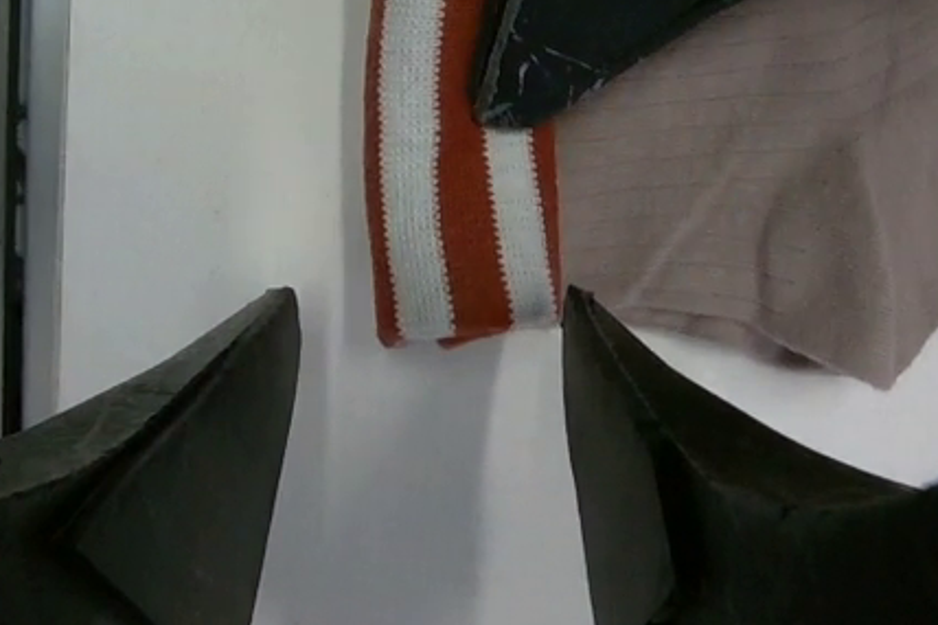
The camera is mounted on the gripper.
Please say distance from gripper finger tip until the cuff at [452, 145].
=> 3.0 centimetres
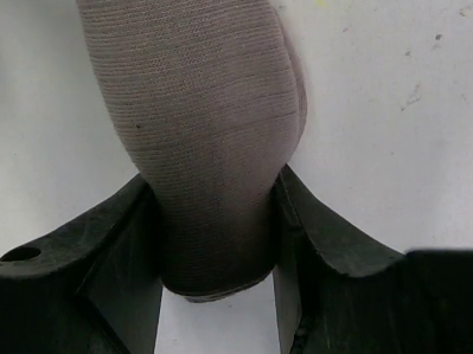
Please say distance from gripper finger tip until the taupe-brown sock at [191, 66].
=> 5.5 centimetres
